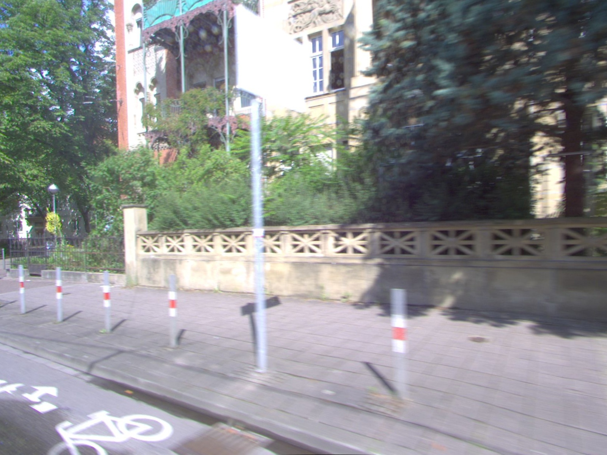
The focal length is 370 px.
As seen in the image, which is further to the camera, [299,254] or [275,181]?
[275,181]

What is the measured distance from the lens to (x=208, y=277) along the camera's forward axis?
8.62 metres

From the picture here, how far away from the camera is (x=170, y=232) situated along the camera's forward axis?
9.33m

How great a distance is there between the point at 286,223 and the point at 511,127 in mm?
4816

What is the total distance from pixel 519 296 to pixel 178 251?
24.3ft

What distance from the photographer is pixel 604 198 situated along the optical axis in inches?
371

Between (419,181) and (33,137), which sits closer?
(419,181)

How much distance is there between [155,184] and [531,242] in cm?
932

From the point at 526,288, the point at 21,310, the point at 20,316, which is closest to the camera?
the point at 526,288

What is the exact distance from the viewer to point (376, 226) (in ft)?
21.4

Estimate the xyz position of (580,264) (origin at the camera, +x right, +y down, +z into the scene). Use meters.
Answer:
(3.87, 0.50, 4.97)

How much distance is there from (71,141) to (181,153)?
30.0 feet

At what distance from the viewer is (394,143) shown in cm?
597

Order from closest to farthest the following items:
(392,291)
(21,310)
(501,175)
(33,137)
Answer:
1. (392,291)
2. (21,310)
3. (501,175)
4. (33,137)

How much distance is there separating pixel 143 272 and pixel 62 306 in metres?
3.18

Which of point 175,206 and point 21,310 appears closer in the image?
point 21,310

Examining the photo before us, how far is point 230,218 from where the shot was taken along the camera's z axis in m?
8.39

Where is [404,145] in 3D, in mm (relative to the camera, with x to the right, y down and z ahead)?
(1633, -1287, 5964)

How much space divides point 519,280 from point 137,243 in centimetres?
881

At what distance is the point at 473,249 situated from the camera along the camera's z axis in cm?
639

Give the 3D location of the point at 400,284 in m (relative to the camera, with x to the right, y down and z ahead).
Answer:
(1.66, 0.94, 6.28)

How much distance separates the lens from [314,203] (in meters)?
8.12

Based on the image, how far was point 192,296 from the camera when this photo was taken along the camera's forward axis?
8.10m
